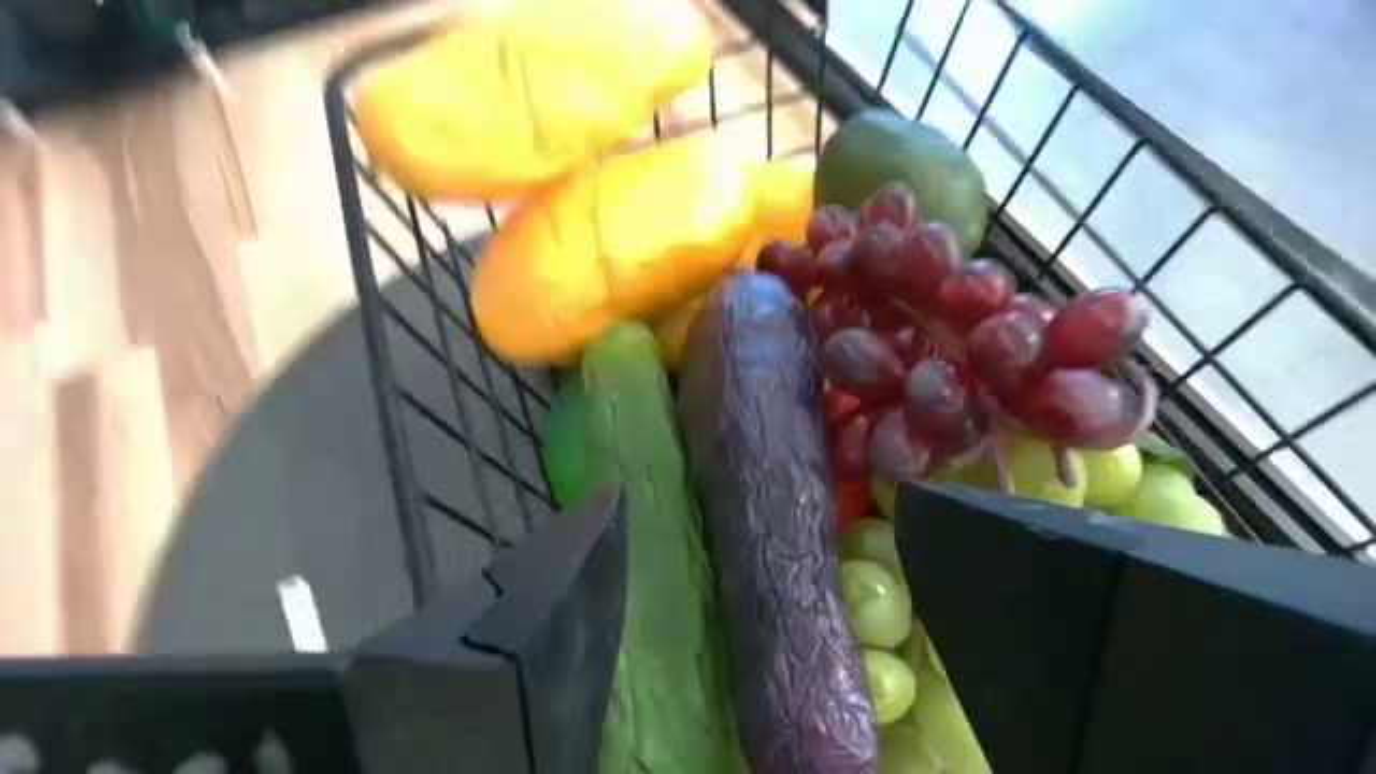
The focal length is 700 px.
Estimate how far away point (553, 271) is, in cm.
22.9
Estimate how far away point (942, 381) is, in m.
0.163
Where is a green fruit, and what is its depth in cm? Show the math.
Pixel: (886, 149)
Opposite edges: (822, 146), (985, 202)
Size in pixels = √((985 − 822)² + (202 − 146)²) = 172 px
True size ≈ 6.4 cm
Depth = focal length × true size / size in pixels = 700 × 6.4 / 172 = 26.0 cm
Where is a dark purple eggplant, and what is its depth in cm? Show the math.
Pixel: (747, 366)
Opposite edges: (708, 538), (836, 518)
Size in pixels = √((836 − 708)² + (538 − 518)²) = 130 px
True size ≈ 3.1 cm
Depth = focal length × true size / size in pixels = 700 × 3.1 / 130 = 16.7 cm
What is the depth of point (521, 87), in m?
0.213
